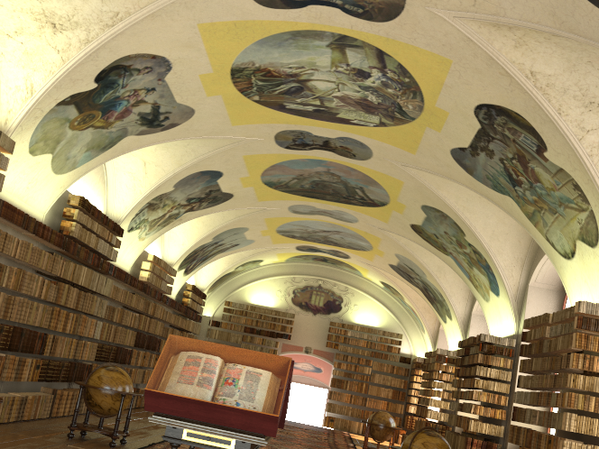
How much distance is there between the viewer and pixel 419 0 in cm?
1158

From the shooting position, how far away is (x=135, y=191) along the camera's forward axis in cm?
2120

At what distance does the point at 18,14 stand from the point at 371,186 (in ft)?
39.1

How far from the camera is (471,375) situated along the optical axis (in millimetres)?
21001

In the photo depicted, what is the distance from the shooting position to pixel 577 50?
1131cm

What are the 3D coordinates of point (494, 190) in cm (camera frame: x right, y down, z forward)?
(408, -71, 1707)

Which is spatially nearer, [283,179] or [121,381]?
[121,381]

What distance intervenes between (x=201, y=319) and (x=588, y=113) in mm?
26250

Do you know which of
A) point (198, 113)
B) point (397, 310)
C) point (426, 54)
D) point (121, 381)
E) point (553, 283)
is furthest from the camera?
point (397, 310)

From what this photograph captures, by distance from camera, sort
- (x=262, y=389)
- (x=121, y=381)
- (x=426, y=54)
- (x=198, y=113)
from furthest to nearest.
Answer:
(x=198, y=113) > (x=121, y=381) > (x=426, y=54) > (x=262, y=389)

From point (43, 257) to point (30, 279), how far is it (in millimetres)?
651

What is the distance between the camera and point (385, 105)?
16002mm

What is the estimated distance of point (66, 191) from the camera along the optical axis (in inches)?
717

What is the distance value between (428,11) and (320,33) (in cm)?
231

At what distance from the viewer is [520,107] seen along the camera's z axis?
43.1ft

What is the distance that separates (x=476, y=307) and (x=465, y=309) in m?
0.44

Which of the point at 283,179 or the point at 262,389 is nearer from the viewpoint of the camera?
the point at 262,389

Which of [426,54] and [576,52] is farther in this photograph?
[426,54]

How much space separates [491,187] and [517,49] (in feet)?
18.4

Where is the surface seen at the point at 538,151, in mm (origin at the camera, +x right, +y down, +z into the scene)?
(4075, -1246, 13999)

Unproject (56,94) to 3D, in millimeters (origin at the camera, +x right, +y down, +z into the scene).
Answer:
(-4286, -2300, 13851)

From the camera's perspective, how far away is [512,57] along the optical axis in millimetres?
12026

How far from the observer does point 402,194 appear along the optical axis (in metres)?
21.7
